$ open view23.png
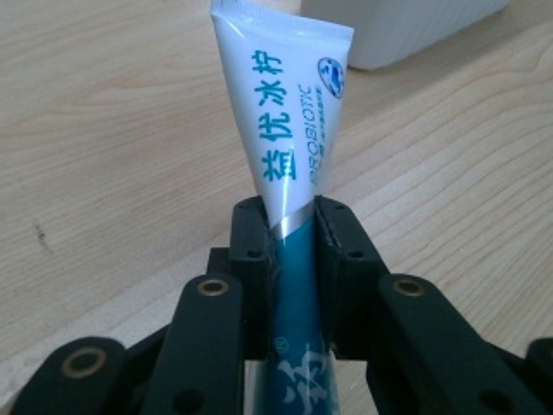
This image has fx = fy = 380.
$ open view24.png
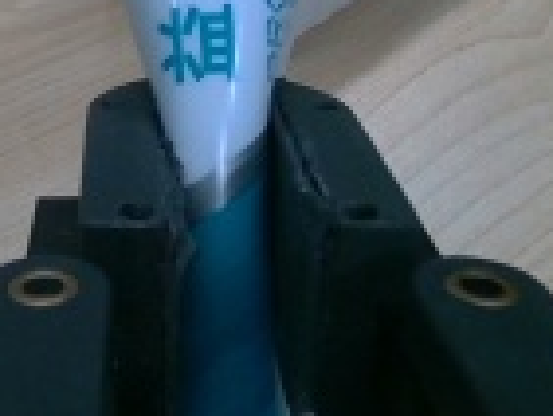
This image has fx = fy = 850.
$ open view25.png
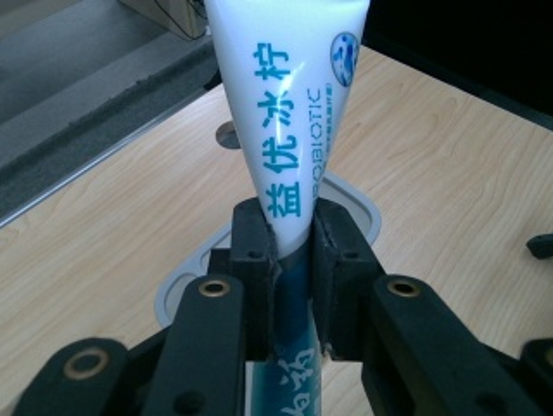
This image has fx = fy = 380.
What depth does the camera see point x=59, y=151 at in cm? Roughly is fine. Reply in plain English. The distance from the camera to point x=59, y=151 is 124 cm.
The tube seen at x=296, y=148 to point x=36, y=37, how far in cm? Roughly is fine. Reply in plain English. The tube seen at x=296, y=148 and point x=36, y=37 are 204 cm apart.
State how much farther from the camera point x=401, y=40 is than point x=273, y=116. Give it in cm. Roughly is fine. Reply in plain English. Point x=401, y=40 is more remote from the camera than point x=273, y=116 by 132 cm.
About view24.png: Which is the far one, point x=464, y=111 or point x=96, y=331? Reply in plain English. Comparing point x=96, y=331 and point x=464, y=111, the more distant object is point x=464, y=111.
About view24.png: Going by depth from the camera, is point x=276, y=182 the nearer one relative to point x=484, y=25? Yes.
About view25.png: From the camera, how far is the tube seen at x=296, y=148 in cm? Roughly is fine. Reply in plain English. The z-distance from the camera to the tube seen at x=296, y=148 is 8 cm.
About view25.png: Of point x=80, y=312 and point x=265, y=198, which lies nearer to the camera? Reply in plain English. Comparing point x=80, y=312 and point x=265, y=198, the smaller distance from the camera belongs to point x=265, y=198.
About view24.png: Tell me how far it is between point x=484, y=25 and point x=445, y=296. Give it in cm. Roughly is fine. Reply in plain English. The Euclidean distance from point x=484, y=25 to point x=445, y=296 measures 24 cm.
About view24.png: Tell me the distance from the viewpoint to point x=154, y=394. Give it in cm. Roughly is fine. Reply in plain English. From the lens, point x=154, y=394 is about 8 cm away.
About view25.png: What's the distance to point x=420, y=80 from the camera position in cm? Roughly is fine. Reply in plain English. Point x=420, y=80 has a depth from the camera of 50 cm.
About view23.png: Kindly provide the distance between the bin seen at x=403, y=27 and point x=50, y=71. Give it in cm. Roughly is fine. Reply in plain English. distance from the bin seen at x=403, y=27 to point x=50, y=71 is roughly 19 cm
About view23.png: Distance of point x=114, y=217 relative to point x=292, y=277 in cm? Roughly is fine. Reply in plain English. The distance separating point x=292, y=277 and point x=114, y=217 is roughly 11 cm.
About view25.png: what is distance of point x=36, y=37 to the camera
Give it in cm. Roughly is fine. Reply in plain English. Looking through the camera, point x=36, y=37 is about 163 cm away.
